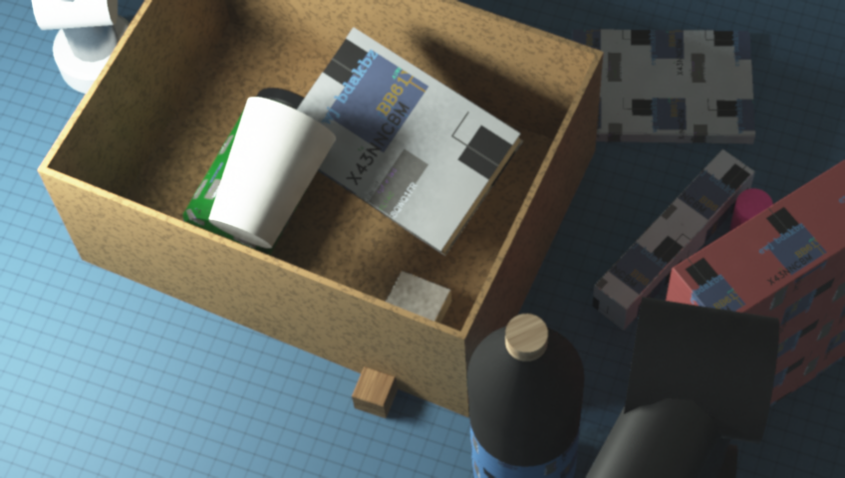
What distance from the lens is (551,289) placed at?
1572 millimetres

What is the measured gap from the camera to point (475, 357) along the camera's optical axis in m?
1.282

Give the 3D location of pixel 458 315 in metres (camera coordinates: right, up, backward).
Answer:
(0.033, -0.070, -1.561)

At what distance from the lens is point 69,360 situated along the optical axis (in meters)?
1.561

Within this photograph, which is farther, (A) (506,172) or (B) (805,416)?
(A) (506,172)

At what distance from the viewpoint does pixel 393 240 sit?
1.600m

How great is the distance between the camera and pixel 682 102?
5.386 feet

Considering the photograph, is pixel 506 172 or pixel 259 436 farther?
pixel 506 172

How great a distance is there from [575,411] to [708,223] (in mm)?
341

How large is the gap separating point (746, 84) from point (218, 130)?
51.5 centimetres

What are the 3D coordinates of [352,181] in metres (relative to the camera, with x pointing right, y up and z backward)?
(-0.062, 0.051, -1.509)

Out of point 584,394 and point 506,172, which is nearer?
point 584,394

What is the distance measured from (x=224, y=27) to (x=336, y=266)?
29.5cm

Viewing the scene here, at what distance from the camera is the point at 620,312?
1.524m

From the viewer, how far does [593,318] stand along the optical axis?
1557mm

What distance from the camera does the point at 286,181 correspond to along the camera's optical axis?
56.84 inches

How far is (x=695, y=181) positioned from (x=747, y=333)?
0.522 meters

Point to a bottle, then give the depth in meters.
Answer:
(525, 402), 1.247 meters
